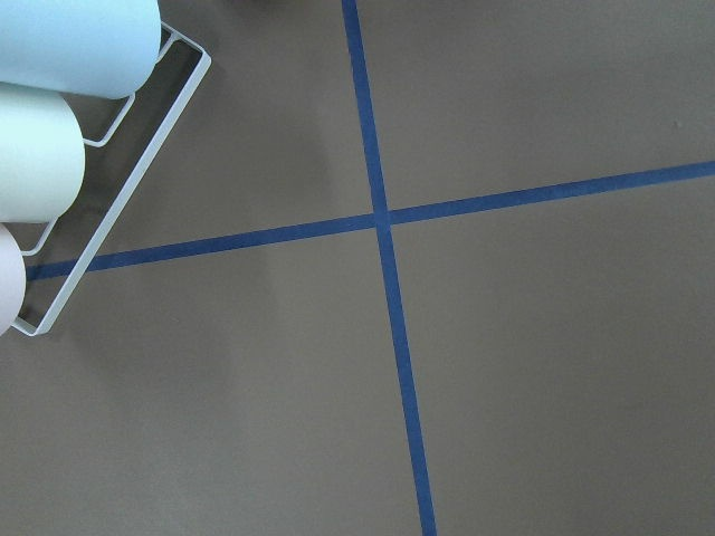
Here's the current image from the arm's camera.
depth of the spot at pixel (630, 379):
351 millimetres
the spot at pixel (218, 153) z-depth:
353 millimetres
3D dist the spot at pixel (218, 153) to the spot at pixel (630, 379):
318 millimetres
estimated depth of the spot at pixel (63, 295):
353 millimetres
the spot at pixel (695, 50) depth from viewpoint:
345 millimetres
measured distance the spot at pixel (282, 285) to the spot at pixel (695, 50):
319 millimetres
